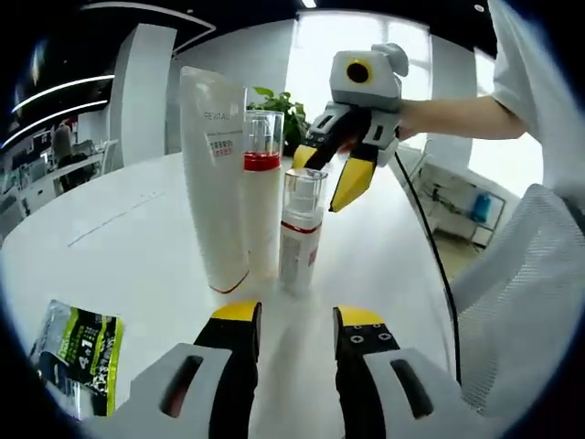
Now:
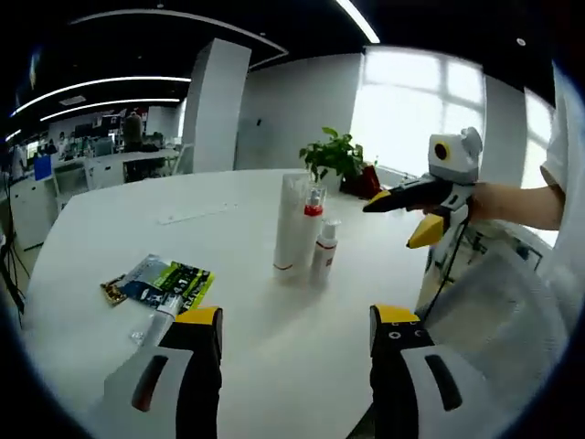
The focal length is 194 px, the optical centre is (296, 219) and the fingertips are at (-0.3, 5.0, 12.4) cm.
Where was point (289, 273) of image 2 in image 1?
[242, 292]
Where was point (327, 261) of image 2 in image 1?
[310, 255]
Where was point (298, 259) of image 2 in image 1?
[253, 260]
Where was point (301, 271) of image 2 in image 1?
[262, 280]
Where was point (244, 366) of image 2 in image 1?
out of view
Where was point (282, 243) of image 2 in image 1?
[213, 244]
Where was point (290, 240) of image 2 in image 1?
[225, 234]
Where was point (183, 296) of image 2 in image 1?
[89, 379]
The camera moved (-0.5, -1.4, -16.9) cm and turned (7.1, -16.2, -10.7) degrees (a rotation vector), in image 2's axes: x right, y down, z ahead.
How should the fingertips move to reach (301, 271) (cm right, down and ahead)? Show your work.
Same point in image 1: (262, 280)
Lens distortion: small
Without the rotation = (262, 280) rotated by (-7.1, 16.2, 10.7) degrees = (303, 304)
Disparity in y = 304 - 271 = 33 px
Pixels from centre = 304 - 219 = 85 px
Depth = (focal length × move down - pixels from centre × move ahead) / disparity = (194 × (-1.4) - 85 × (-16.9)) / 33 = (-271.6 - (-1436.5)) / 33 = 1164.9 / 33 = 35.3 cm
Right of the camera ≈ 0.9 cm
Down from the camera ≈ 9.7 cm
Offset = (right, down, depth) - fingertips = (0.9, 9.7, 35.3) - (-0.3, 5.0, 12.4) = (1.2, 4.7, 22.9) cm
Is that point where the fingertips would close? no
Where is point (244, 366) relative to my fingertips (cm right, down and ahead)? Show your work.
Same point in image 1: out of view, so can't triangulate
Depth by eye ≈ 17.4 cm
Right of the camera ≈ -6.1 cm
Down from the camera ≈ 17.4 cm
Offset = (right, down, depth) - fingertips = (-6.1, 17.4, 17.4) - (-0.3, 5.0, 12.4) = (-5.8, 12.4, 5.0) cm
Is that point where the fingertips would close? no
